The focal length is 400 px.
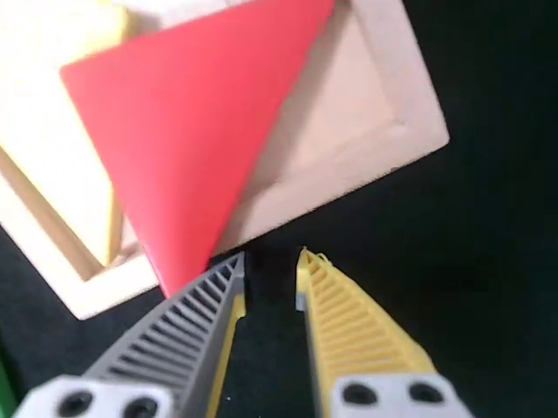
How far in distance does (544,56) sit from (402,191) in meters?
0.051

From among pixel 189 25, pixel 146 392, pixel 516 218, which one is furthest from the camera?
pixel 516 218

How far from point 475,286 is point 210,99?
0.331 ft

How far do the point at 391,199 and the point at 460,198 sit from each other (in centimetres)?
2.0

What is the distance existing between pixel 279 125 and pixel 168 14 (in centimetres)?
4.1

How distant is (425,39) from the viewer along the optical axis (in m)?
0.106

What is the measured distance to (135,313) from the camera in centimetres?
13.3

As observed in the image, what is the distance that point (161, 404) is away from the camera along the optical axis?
0.228 ft

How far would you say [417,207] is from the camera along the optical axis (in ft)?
0.394

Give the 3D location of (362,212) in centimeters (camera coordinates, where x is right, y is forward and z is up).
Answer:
(2.8, 12.1, -0.3)

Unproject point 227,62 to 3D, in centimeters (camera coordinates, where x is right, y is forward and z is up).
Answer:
(-1.1, 10.3, 3.7)

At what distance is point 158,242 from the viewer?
11.3cm

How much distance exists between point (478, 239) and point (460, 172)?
0.075ft

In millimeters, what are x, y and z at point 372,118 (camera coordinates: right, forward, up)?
(29, 113, 24)

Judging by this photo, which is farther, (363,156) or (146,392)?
(363,156)

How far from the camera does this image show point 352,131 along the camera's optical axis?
4.50 inches

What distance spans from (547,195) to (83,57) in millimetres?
136

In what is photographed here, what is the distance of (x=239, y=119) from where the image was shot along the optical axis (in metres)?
0.107

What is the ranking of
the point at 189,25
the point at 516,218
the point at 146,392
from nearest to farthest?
the point at 146,392
the point at 189,25
the point at 516,218

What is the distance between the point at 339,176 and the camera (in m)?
0.115

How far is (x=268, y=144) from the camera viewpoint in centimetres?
11.5

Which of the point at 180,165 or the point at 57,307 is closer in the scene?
the point at 180,165
